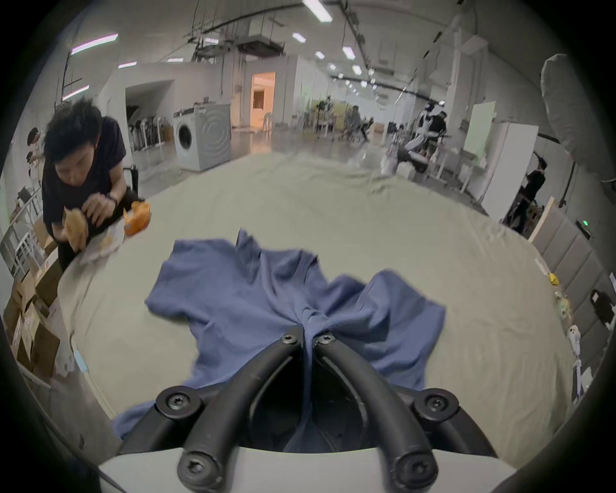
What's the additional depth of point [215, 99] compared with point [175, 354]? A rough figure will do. Around 4.6m
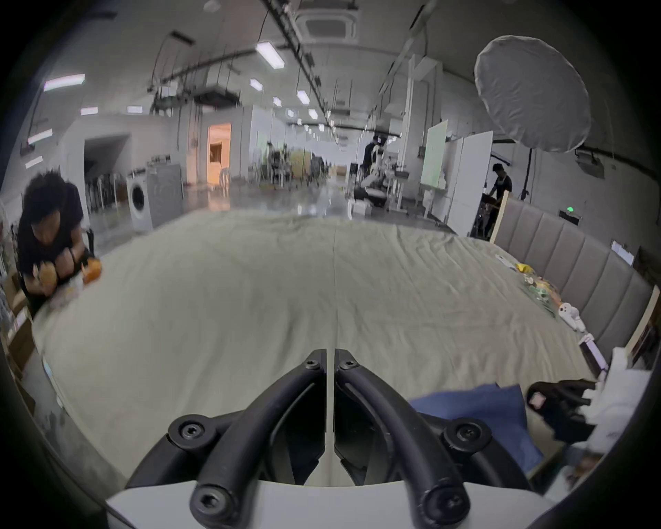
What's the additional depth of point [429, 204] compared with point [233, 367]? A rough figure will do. Around 3.4m
